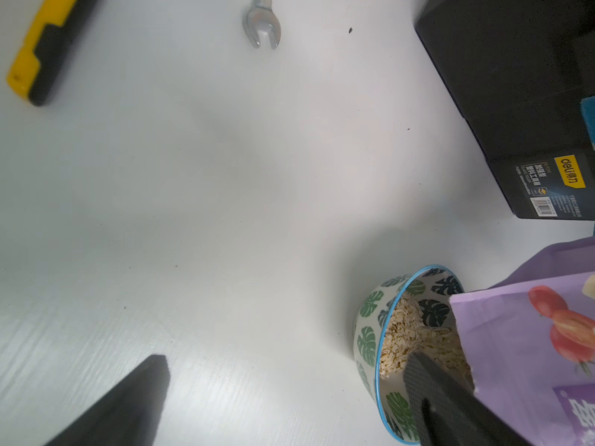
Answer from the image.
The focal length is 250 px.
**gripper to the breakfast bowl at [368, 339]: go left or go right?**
Right.

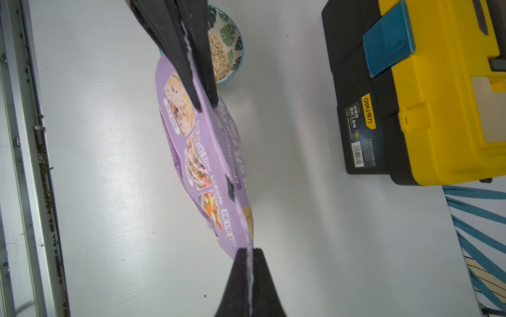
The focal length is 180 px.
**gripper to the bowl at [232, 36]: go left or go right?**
Left.

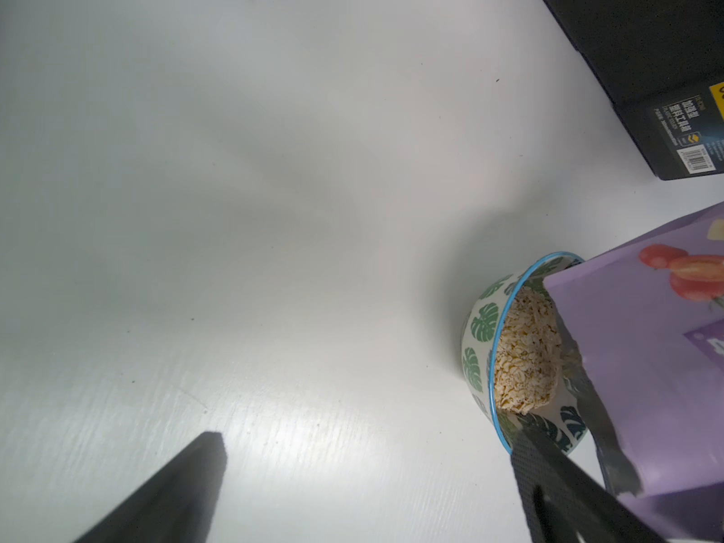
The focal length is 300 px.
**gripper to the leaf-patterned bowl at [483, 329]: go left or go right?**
Right.

